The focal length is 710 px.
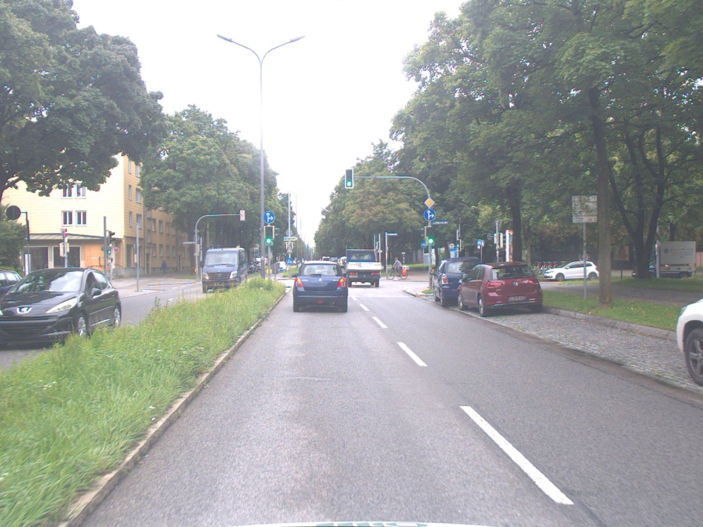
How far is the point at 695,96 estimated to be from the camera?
85.1 feet

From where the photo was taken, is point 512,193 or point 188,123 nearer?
point 512,193

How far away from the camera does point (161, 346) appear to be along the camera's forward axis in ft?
28.4

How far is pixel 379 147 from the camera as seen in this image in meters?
79.2

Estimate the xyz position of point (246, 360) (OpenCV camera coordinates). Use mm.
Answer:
(-1610, 1421, 10867)

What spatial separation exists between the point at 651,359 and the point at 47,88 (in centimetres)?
2078

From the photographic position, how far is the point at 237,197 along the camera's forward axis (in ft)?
235

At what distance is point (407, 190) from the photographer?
72984mm

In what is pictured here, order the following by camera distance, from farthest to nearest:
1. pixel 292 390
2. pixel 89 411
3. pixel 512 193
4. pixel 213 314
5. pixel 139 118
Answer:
pixel 139 118
pixel 512 193
pixel 213 314
pixel 292 390
pixel 89 411

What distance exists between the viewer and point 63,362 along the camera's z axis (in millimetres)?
7154

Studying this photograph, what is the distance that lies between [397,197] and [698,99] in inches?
1724

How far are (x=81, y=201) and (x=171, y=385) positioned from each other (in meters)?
69.0

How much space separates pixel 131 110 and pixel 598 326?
18.9 metres

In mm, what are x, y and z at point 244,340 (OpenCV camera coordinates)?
(-1945, 1337, 12874)

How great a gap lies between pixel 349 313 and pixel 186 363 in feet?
42.2

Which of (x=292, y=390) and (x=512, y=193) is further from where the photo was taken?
(x=512, y=193)

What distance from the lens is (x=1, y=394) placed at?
571 cm

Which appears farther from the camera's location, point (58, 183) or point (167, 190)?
point (167, 190)

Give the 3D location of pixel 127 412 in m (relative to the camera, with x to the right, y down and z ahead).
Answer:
(-1.84, 1.16, 5.79)

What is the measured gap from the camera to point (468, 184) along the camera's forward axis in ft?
95.4

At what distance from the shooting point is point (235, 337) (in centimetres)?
1210

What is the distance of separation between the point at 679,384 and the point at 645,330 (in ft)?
18.6

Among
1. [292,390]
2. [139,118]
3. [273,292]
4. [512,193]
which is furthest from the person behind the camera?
[139,118]
